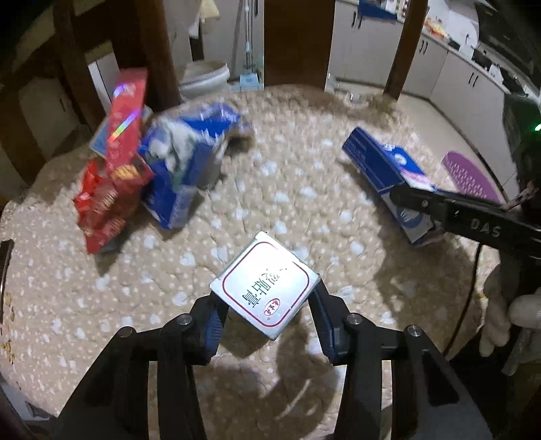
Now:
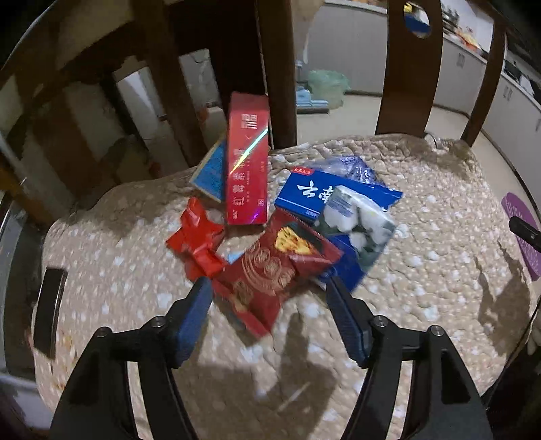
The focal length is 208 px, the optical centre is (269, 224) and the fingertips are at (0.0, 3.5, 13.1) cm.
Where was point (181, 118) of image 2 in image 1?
[87, 101]
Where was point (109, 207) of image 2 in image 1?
[43, 181]
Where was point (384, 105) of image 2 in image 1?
[271, 59]
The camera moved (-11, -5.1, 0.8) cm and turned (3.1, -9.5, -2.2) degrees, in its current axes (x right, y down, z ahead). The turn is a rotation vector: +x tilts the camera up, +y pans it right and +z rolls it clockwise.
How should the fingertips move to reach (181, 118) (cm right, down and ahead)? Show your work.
In image 1: (87, 101)
Lens distortion: too large to triangulate
Estimated depth: about 17.6 cm
Right of the camera: about -8.8 cm
Down from the camera: about -10.6 cm
From the fingertips = (right, down, depth) - fingertips = (-8.8, -10.6, 17.6) - (0.0, 3.5, 13.1) = (-8.8, -14.1, 4.5) cm
Between the fingers? no
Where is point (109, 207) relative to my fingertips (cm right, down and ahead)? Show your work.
In image 1: (43, 181)
Lens distortion: too large to triangulate
Estimated depth: about 24.1 cm
Right of the camera: about -23.7 cm
Down from the camera: about -2.5 cm
From the fingertips = (right, down, depth) - fingertips = (-23.7, -2.5, 24.1) - (0.0, 3.5, 13.1) = (-23.7, -6.0, 11.0) cm
Between the fingers? no
